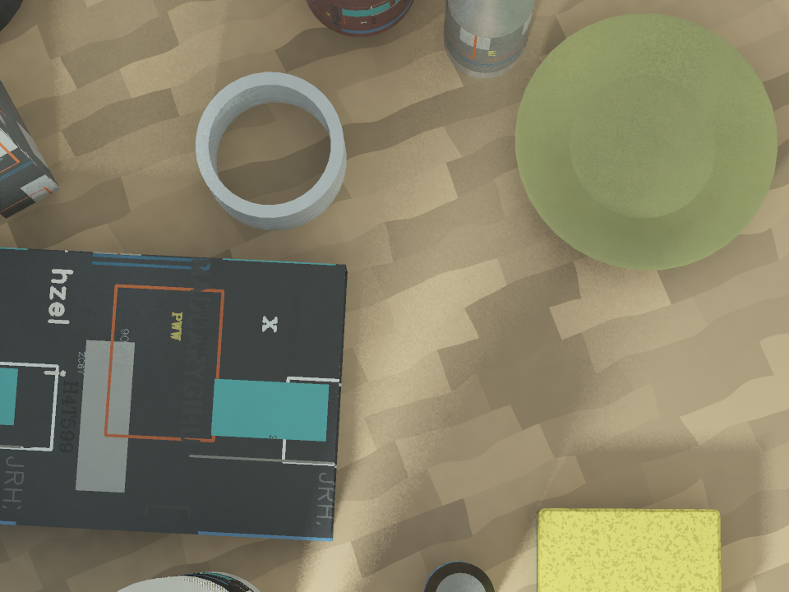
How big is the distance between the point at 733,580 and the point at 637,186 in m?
0.256

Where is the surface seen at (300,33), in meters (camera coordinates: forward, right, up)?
(1.227, -0.061, 0.170)

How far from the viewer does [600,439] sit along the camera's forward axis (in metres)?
1.191

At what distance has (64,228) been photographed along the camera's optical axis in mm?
1212

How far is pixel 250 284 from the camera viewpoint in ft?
3.847

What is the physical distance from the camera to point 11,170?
3.677 feet

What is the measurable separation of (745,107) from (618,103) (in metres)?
0.080

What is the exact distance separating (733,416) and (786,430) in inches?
1.36

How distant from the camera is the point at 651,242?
119.4cm

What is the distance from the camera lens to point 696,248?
1.187 meters

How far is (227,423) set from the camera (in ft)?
3.811

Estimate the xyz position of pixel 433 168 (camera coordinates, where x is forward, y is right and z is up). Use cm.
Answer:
(121.5, 2.5, 8.2)

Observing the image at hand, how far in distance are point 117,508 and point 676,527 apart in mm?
341

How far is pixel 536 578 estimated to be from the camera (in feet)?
3.873

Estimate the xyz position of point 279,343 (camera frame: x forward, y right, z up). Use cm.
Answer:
(116.8, -7.1, -2.9)

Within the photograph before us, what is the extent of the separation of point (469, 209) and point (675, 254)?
134 millimetres

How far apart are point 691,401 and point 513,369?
11.4 cm

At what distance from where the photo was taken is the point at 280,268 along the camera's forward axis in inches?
46.20
